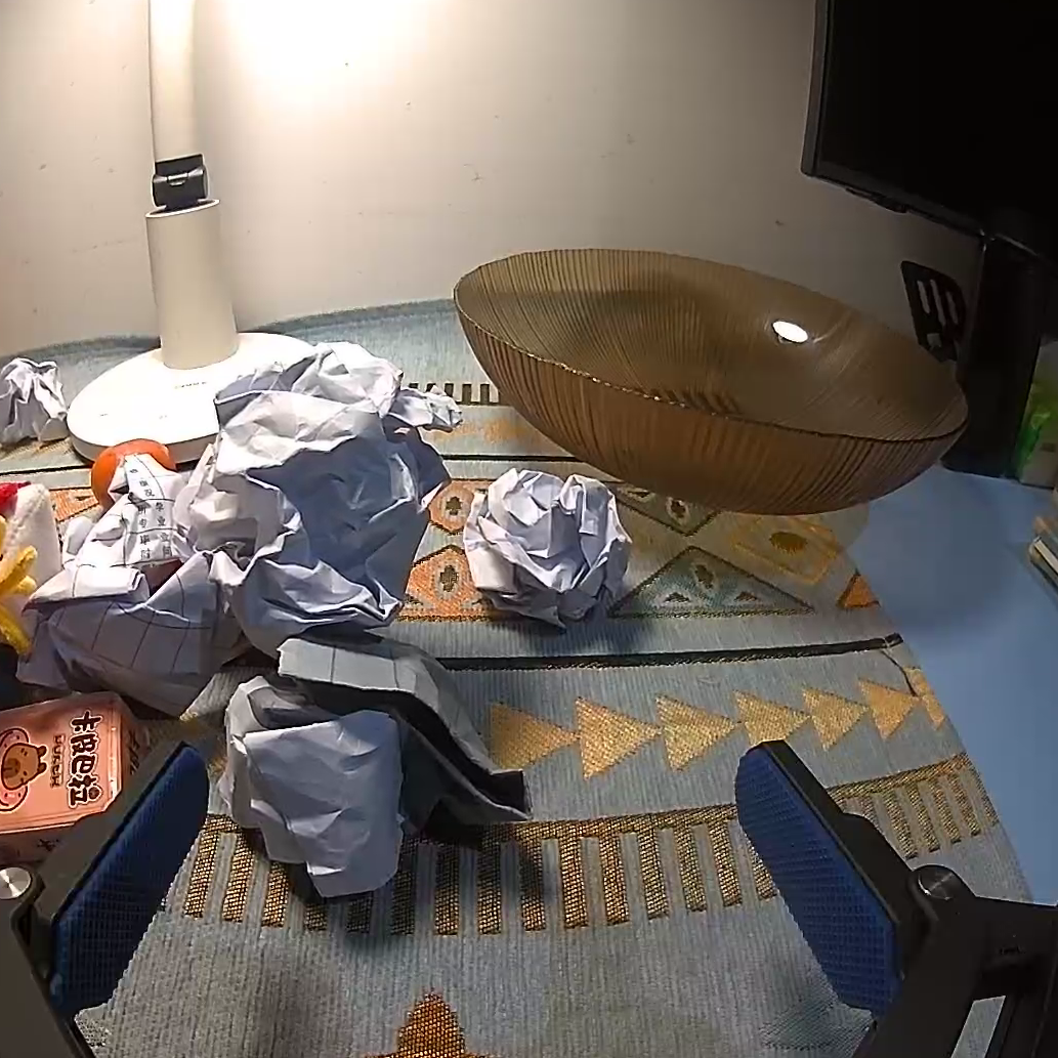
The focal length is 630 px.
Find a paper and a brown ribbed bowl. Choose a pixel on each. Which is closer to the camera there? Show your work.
Paper: pixel (548, 544), depth: about 19.6 cm
Brown ribbed bowl: pixel (656, 364), depth: about 38.5 cm
Compare the depths: 19.6 < 38.5
Closer: paper
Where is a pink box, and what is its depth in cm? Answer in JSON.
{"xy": [36, 766], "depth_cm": 13.6}
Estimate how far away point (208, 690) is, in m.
0.19
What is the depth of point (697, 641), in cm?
21.1
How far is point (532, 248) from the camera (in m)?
0.39
